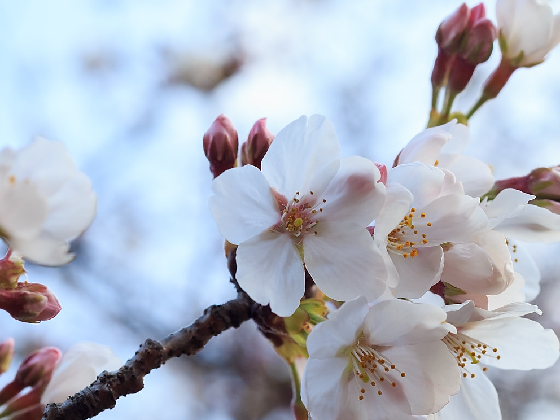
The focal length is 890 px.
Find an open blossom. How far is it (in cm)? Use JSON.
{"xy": [302, 219], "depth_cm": 15.6}
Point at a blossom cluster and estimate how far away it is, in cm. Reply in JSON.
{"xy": [393, 277], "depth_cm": 14.5}
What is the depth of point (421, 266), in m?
0.147
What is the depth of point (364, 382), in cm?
15.0
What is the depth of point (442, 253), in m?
0.146
